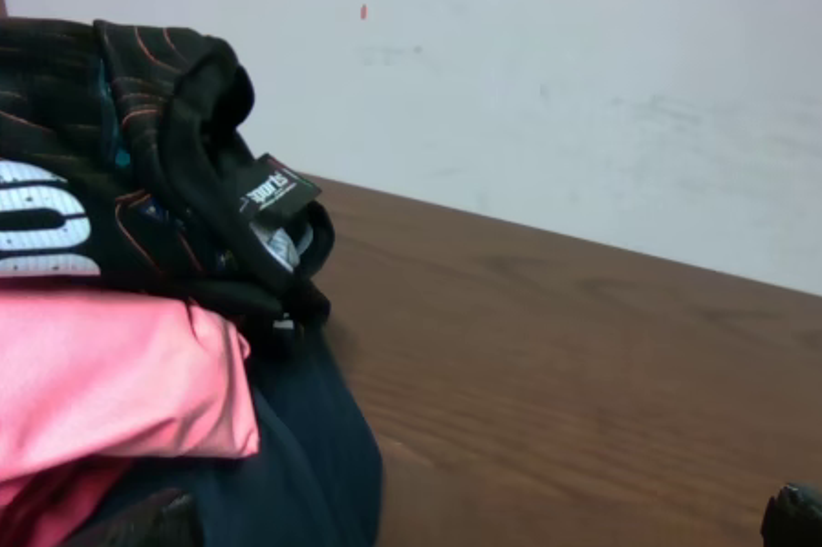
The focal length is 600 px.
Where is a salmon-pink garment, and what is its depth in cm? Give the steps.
Position in the image: (52, 377)
Edges: (53, 290), (76, 459)
Size in the image = √((76 - 53)² + (459 - 290)²) = 171 px
Real size ≈ 5.1 cm
Depth = focal length × real size / size in the image = 600 × 5.1 / 171 = 17.9 cm
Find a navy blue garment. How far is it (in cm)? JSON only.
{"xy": [288, 502], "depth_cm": 22.5}
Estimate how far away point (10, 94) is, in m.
0.190
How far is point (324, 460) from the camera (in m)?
0.258
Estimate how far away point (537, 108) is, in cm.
55.3
